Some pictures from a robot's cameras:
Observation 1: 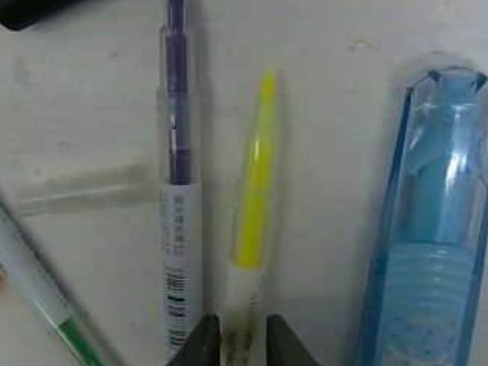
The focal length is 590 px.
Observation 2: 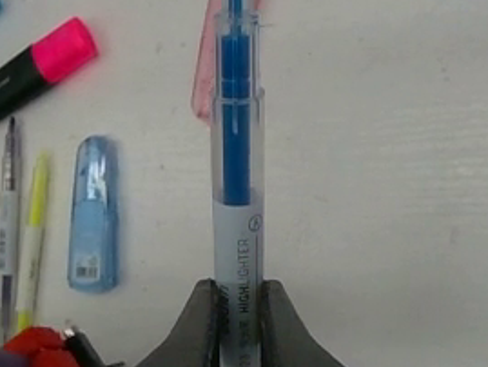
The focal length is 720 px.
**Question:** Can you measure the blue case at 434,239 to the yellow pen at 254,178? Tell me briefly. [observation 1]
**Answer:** About 43 millimeters, straight-line.

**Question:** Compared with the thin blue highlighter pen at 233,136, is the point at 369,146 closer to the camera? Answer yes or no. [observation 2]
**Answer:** no

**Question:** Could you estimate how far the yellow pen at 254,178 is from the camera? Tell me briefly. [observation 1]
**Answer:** Estimated at 141 millimeters.

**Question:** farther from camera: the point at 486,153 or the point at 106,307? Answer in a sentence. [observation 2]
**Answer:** I think the point at 106,307.

